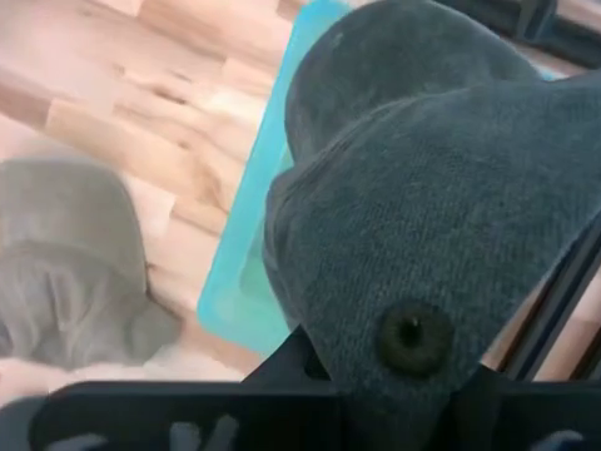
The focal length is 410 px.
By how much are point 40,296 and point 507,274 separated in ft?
1.304

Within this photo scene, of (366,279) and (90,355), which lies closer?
(366,279)

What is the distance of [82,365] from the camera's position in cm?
37.5

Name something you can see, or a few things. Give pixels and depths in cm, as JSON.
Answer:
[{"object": "teal bin", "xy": [243, 238], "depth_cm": 37.0}, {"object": "button", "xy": [412, 337], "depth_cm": 6.1}]

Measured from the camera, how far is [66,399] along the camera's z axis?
36 mm

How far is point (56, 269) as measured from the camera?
0.348 metres

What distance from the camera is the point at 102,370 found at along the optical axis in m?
0.417

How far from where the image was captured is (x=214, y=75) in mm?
357

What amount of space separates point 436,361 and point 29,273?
1.269 feet

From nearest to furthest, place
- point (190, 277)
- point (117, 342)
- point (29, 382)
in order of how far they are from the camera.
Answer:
point (117, 342) → point (190, 277) → point (29, 382)

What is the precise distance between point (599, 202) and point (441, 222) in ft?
0.078

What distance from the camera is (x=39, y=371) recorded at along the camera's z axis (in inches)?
16.96

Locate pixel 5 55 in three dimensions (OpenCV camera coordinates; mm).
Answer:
(-282, -163, 393)

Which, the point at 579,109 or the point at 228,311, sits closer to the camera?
the point at 579,109

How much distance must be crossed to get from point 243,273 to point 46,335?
0.614ft

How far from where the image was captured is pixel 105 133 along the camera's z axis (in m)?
0.383

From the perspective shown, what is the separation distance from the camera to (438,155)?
2.82 inches

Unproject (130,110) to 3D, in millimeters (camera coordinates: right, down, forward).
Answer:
(-156, -105, 376)
